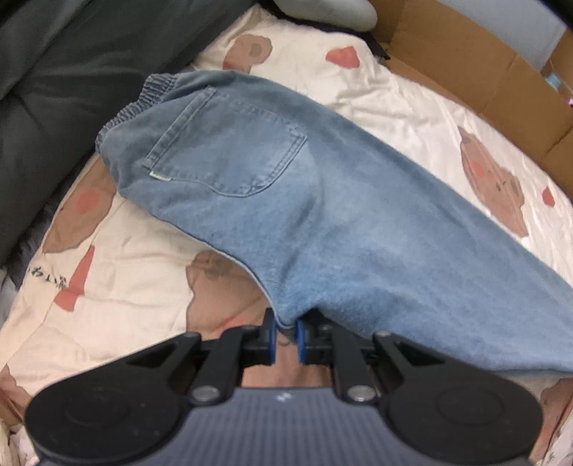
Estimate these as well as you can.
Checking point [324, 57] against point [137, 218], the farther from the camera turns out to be point [324, 57].
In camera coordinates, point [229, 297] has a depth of 10.0 in.
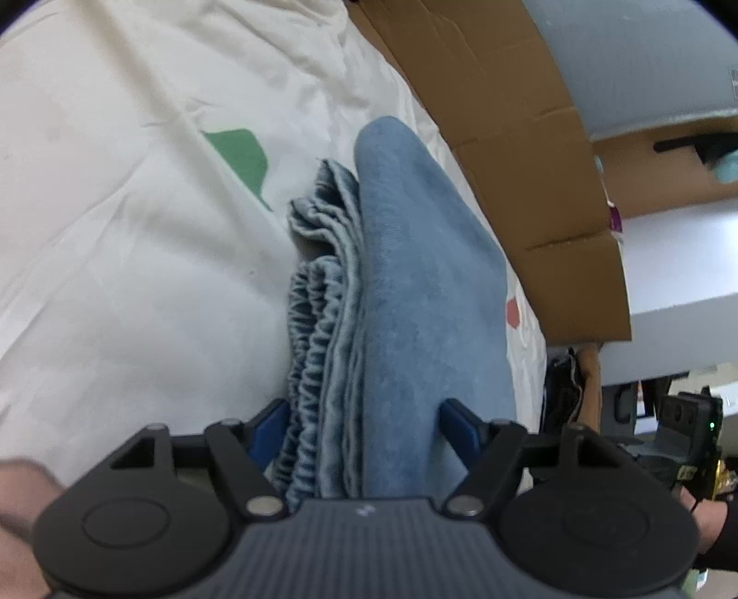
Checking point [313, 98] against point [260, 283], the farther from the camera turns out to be point [313, 98].
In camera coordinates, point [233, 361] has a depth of 4.7 in.
